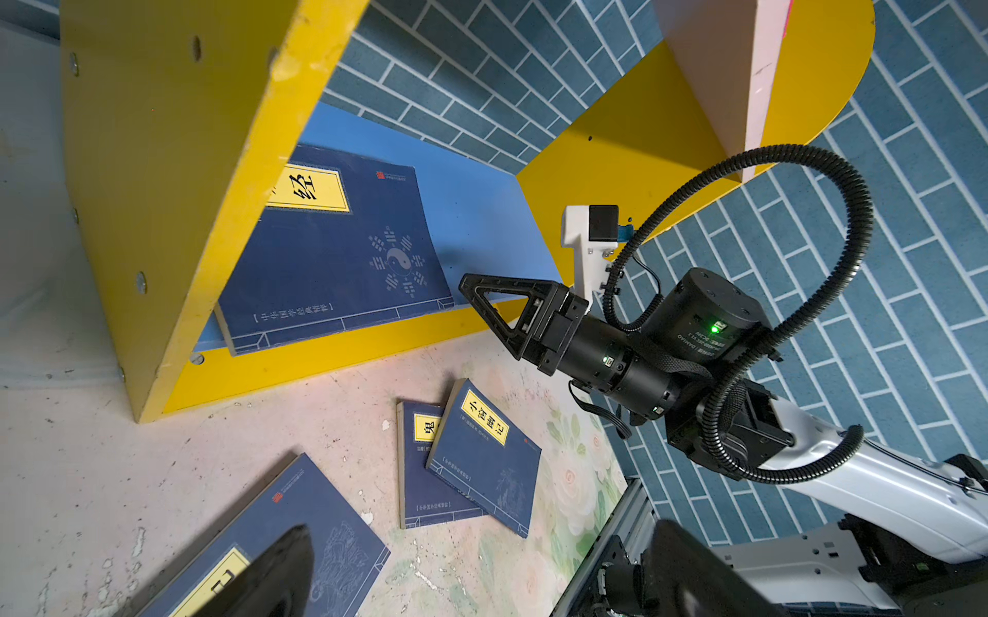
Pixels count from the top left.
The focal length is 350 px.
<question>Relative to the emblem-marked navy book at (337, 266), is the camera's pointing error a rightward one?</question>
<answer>yes</answer>
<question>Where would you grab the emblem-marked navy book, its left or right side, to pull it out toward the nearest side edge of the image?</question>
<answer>left</answer>
